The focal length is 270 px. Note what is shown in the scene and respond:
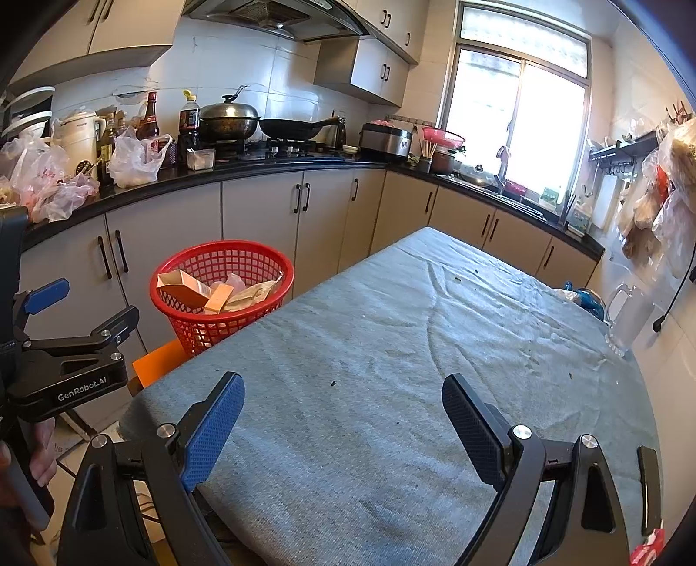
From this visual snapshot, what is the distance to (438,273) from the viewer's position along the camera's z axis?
0.449 meters

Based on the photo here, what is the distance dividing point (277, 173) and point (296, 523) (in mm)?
1012

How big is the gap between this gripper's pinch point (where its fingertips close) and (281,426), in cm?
9.6

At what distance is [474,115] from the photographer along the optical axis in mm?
1522

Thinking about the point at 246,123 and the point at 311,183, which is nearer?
the point at 246,123

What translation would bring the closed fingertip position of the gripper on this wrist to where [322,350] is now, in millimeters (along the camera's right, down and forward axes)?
(-21, 13, 129)

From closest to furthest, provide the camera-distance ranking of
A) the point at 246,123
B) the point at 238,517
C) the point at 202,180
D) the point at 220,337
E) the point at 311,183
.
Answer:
the point at 238,517 → the point at 220,337 → the point at 202,180 → the point at 246,123 → the point at 311,183

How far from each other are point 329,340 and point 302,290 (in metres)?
1.185

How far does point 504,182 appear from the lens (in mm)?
1469

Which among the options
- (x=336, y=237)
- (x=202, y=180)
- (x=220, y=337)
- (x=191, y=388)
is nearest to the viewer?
(x=191, y=388)

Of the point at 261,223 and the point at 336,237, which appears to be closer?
the point at 261,223

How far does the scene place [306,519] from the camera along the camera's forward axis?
0.418 feet

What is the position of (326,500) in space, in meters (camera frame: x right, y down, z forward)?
(-0.011, 0.134, 0.141)

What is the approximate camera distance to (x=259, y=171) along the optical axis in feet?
2.697

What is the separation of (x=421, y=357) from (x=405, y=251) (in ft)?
0.893

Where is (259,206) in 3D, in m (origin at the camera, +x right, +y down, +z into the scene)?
(-0.310, -0.348, 0.912)

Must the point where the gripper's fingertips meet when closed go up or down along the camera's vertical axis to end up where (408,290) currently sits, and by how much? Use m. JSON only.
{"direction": "up", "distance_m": 0.051}

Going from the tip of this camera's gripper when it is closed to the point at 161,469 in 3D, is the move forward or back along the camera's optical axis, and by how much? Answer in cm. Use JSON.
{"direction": "back", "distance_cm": 8.0}

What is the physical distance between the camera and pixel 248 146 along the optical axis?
1140mm

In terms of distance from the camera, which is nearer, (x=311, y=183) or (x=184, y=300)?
(x=184, y=300)

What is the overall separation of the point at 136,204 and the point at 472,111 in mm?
2225

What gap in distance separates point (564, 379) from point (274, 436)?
1.262ft

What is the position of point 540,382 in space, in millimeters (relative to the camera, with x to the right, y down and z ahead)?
(257, 107, 265)

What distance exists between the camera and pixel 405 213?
5.242ft

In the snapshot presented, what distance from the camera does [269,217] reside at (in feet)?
3.224

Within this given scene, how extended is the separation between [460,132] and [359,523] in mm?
2293

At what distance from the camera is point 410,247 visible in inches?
20.45
